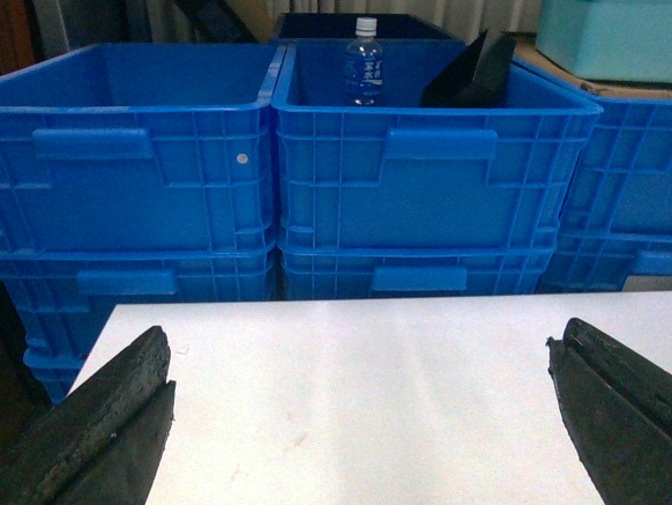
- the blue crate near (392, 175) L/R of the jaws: right
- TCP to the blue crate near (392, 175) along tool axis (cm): 35.4
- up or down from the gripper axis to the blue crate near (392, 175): down
